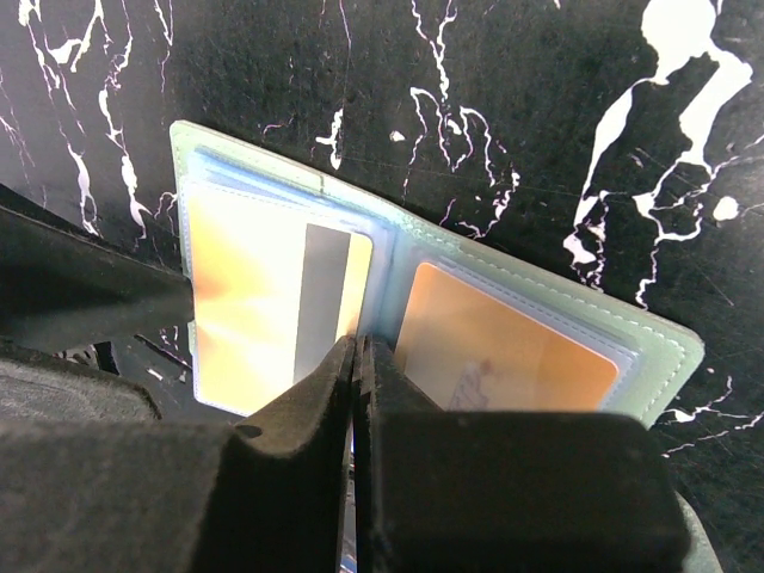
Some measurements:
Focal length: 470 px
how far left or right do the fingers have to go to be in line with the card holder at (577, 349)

Right: 2.3 inches

